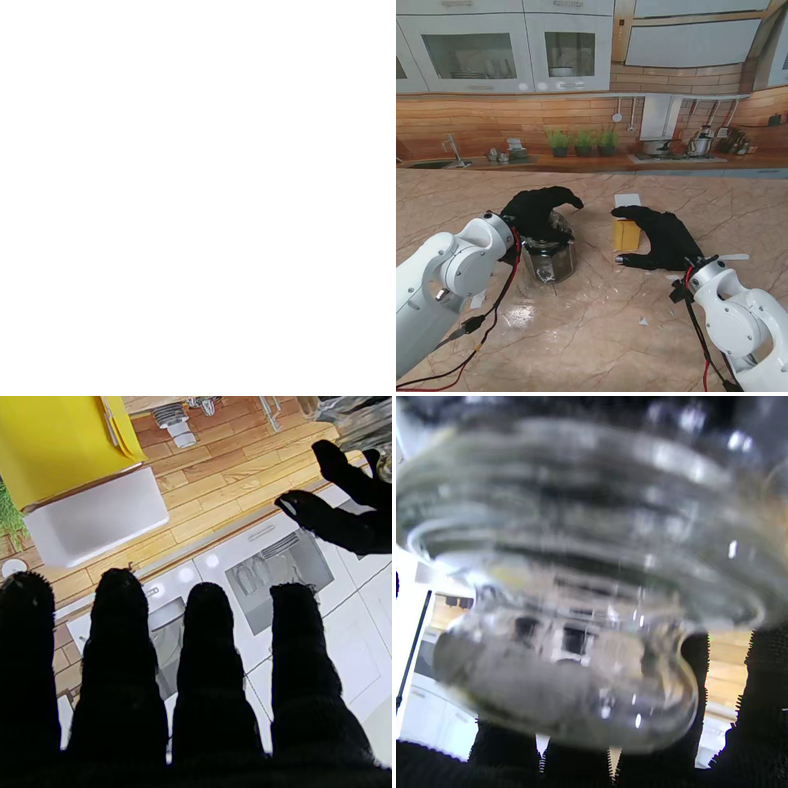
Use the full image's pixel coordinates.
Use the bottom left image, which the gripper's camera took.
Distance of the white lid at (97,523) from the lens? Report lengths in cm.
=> 19.1 centimeters
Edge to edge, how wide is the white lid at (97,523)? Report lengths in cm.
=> 3.1 centimeters
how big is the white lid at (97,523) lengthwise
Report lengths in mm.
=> 68 millimeters
